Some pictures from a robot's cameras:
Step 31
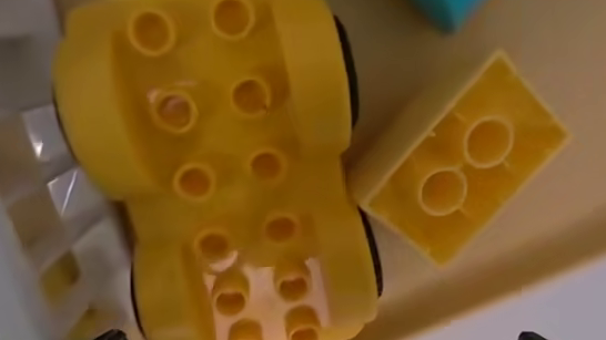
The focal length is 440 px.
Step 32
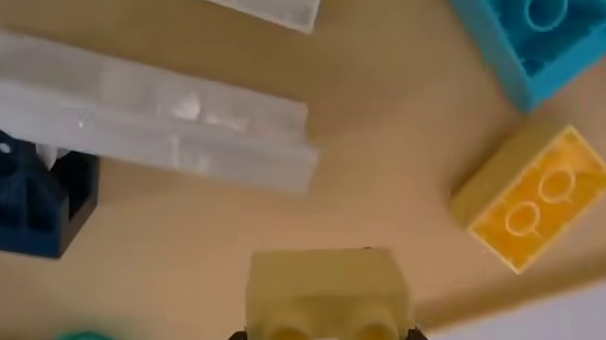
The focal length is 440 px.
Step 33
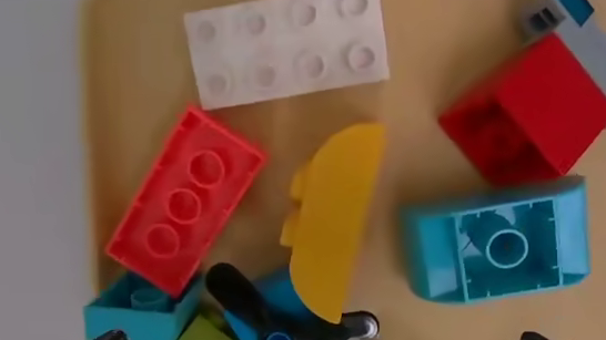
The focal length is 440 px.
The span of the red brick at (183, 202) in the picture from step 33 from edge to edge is 3 centimeters.
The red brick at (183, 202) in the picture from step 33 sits 16 centimeters from the camera.
